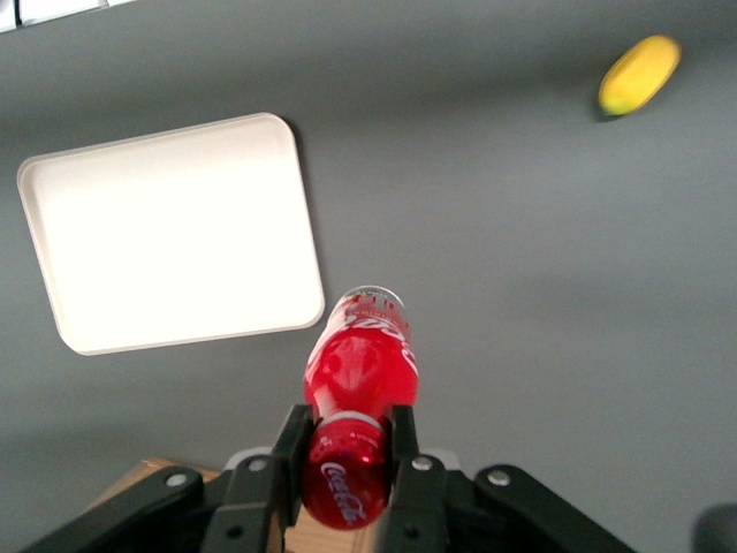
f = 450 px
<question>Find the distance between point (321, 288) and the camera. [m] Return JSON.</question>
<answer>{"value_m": 0.550}</answer>
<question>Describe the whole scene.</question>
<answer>A black gripper at the bottom holds a red Coca-Cola container above a plain grey surface. A white rectangular tray with rounded corners lies at the upper left, and a small yellow oval object is at the upper right.</answer>
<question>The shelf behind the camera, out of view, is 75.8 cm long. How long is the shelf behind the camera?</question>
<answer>75.8 cm</answer>
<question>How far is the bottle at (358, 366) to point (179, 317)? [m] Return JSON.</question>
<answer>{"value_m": 0.473}</answer>
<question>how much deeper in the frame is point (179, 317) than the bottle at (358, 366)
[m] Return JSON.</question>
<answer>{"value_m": 0.402}</answer>
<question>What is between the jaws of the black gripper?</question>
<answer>A red Coca-Cola container shaped like a bottle is between the jaws.</answer>
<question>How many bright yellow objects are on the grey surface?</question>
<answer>There is one bright yellow object.</answer>
